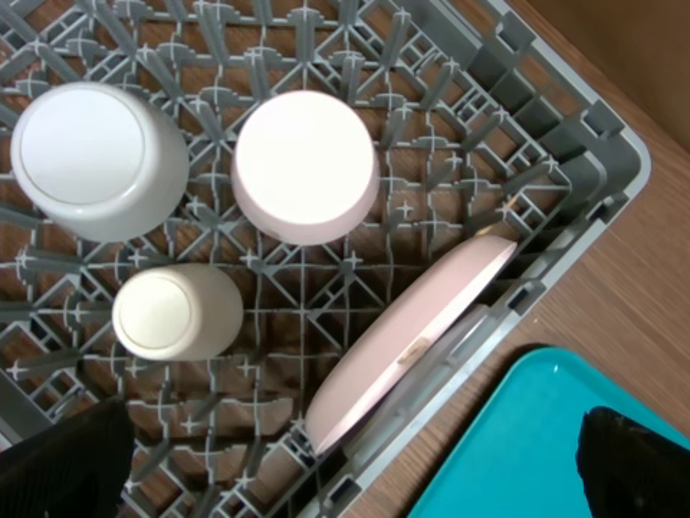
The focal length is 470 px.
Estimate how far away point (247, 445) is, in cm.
38.7
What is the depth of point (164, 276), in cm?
29.0
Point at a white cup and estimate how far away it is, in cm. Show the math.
Position in the image: (99, 148)
Opposite edges: (63, 227), (134, 97)
Span in the image = sqrt((134 - 63)**2 + (227 - 97)**2) = 148 px
True span ~ 10.3 cm
Distance from the camera = focal length * true span / span in the image = 470 * 10.3 / 148 = 32.7 cm
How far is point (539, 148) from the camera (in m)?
0.43
